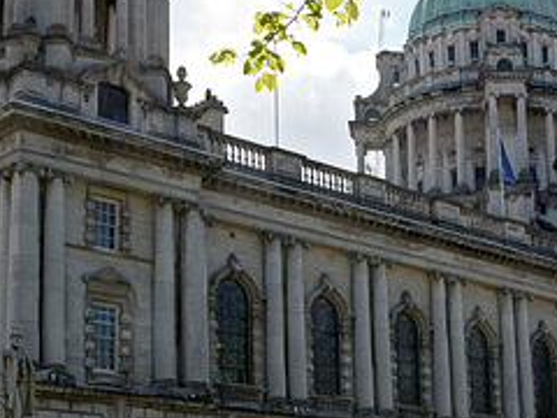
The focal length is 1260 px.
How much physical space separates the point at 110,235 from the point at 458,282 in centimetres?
1861

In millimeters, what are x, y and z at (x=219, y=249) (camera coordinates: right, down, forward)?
(-2109, 1490, 46664)

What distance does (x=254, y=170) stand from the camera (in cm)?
4861

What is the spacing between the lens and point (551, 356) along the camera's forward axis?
197ft

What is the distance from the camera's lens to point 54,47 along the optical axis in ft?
145

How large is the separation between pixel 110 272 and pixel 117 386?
3703 mm

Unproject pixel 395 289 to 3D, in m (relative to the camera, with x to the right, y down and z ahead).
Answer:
(4.94, 3.39, 53.18)

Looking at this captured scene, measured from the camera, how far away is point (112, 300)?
138 feet

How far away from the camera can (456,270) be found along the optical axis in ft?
182

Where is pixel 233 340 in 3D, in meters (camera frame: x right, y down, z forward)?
(-1.62, 4.80, 46.65)

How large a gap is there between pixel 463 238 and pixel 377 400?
8958 mm

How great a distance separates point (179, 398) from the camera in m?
41.6

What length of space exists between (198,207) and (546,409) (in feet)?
76.6

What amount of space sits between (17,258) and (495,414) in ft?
84.5

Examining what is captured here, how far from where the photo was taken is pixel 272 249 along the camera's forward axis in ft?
157

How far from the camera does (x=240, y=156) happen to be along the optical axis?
48597 mm

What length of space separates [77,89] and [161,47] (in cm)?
817

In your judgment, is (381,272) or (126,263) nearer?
(126,263)

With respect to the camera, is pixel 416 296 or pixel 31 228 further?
pixel 416 296

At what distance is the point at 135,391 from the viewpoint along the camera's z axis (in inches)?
1607
